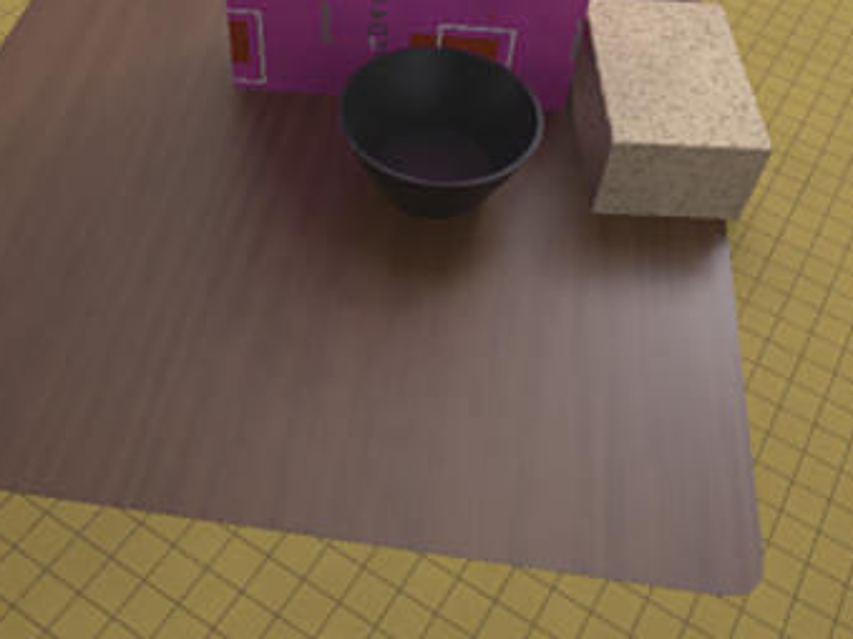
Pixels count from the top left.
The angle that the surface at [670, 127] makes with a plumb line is 90 degrees.
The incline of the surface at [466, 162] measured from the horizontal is 0 degrees.
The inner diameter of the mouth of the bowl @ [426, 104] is 8.0 cm.
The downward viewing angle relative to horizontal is 54 degrees.
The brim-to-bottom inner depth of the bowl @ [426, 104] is 3.2 cm.
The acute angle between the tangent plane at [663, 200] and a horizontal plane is 90 degrees.
